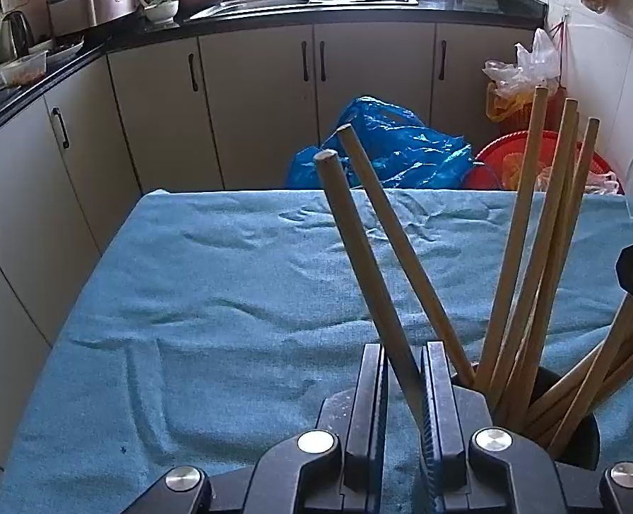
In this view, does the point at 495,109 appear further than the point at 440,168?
Yes

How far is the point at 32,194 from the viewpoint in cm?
99.5

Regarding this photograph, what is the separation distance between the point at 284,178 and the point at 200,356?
1249 mm

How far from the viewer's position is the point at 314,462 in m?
0.07

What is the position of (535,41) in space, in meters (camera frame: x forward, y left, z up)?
(0.906, -0.535, 0.557)

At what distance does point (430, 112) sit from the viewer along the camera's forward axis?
1.31 metres

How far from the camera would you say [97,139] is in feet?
4.25

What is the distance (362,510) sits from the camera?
68 mm

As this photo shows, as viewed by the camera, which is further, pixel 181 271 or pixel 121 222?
pixel 121 222

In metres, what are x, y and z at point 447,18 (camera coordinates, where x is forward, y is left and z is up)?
(1.111, -0.362, 0.716)

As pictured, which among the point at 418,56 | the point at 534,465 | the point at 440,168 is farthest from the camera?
the point at 418,56

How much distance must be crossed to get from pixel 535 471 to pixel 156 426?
28.9 cm

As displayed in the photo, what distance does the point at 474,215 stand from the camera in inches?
17.48

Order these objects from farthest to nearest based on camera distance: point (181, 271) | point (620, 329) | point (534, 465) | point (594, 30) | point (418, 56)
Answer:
point (418, 56), point (594, 30), point (181, 271), point (620, 329), point (534, 465)

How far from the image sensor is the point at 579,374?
16.7 cm

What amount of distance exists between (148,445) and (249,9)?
4.566ft

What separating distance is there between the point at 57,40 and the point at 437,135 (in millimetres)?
1373

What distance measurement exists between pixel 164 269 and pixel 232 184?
1196mm

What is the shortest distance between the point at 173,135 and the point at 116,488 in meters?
1.39

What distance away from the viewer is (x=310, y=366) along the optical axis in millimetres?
323

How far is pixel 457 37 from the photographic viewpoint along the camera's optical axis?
44.96 inches

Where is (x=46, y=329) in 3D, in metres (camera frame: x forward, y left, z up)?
(1.050, 0.779, -0.203)

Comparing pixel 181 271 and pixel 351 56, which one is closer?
pixel 181 271
